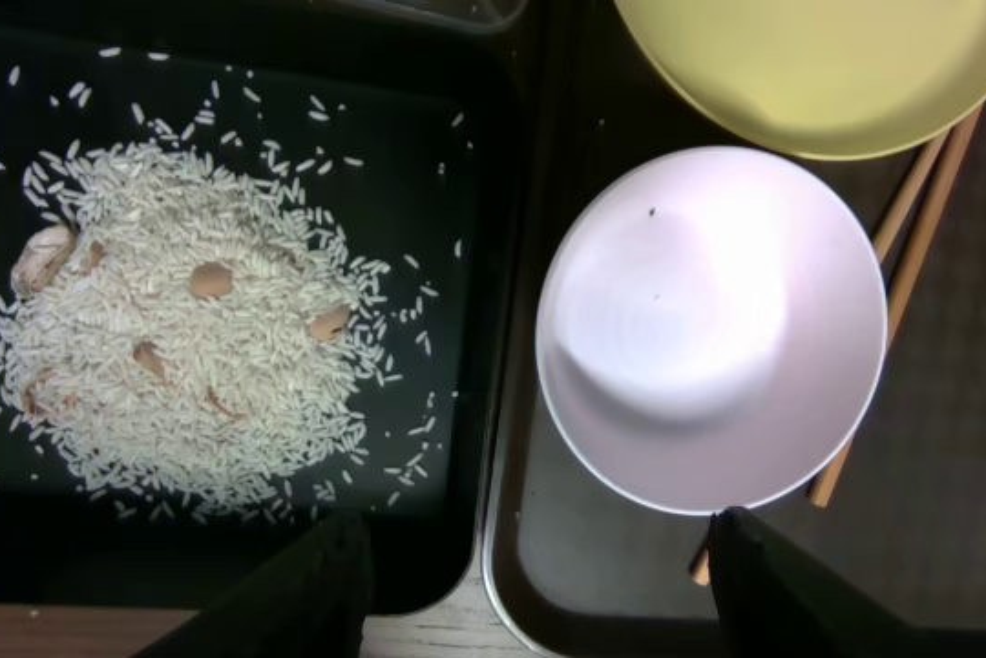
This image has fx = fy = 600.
**If I'm looking through this camera, how far away is the black tray near column 963, row 527, in cm? Just the number.**
26.6

**Lateral offset direction of the black tray near column 963, row 527 relative to the TCP: left or right?**
right

**If the hand keeps moving straight where it points, how far until the fingertips are level with the wooden chopstick near column 963, row 130, in cm? Just the number.**
18.4

**Which side would I find the wooden chopstick near column 963, row 130 on relative to my fingers, left or right?**
right

